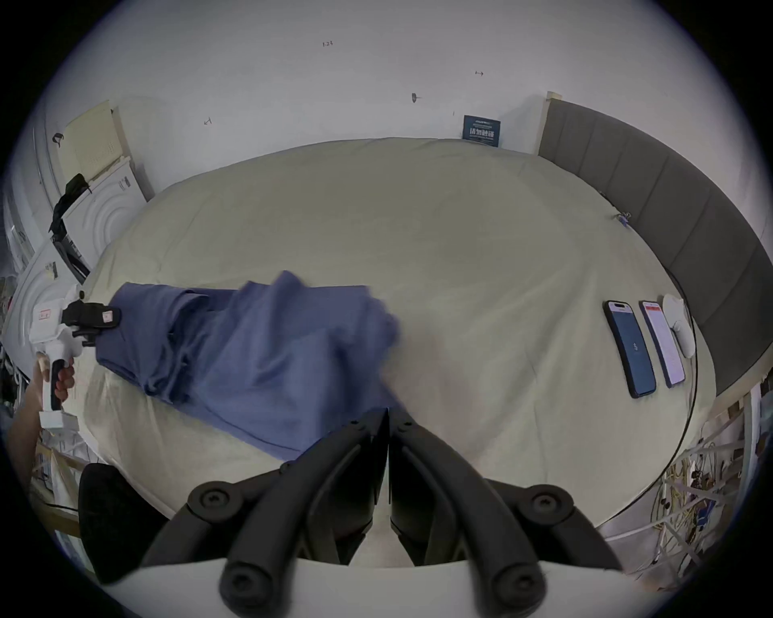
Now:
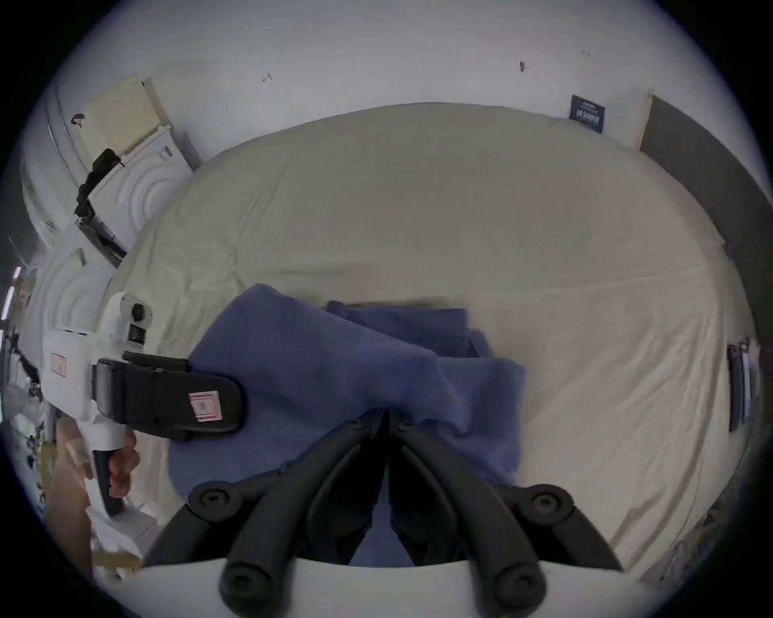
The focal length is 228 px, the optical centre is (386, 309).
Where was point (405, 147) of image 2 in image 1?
[273, 189]
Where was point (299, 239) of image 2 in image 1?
[190, 257]
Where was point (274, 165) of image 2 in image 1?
[197, 205]
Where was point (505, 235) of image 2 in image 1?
[286, 241]
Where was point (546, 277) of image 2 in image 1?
[297, 260]
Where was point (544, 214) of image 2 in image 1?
[328, 221]
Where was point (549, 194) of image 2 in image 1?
[347, 206]
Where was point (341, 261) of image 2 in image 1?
[202, 266]
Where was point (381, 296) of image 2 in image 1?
[210, 281]
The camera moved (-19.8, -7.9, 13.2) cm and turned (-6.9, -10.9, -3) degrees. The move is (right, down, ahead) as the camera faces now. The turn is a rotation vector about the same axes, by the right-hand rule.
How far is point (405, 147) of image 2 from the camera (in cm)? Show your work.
In image 1: (273, 189)
Lens distortion: too large to triangulate
Depth by eye ≈ 32.6 cm
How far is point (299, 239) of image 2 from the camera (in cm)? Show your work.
In image 1: (190, 257)
Lens distortion: too large to triangulate
Depth by eye ≈ 23.2 cm
